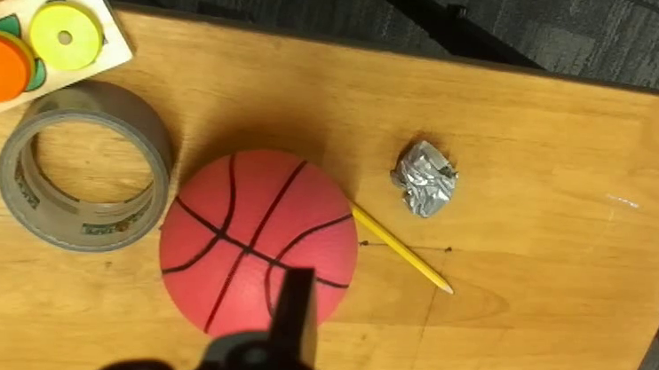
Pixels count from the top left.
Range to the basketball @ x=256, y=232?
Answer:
0.355m.
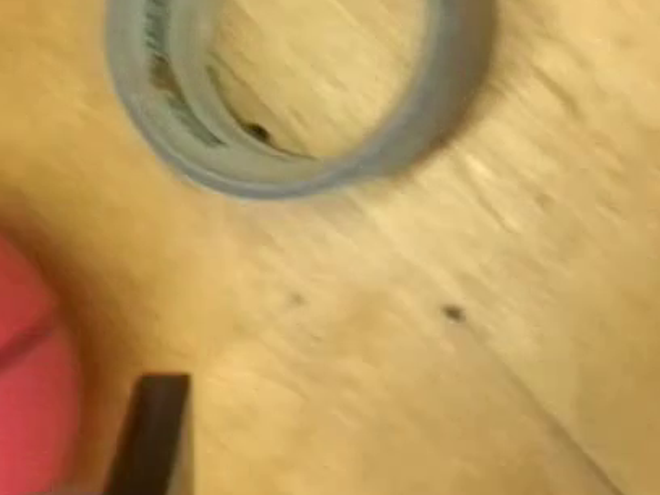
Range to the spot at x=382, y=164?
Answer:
0.302m.
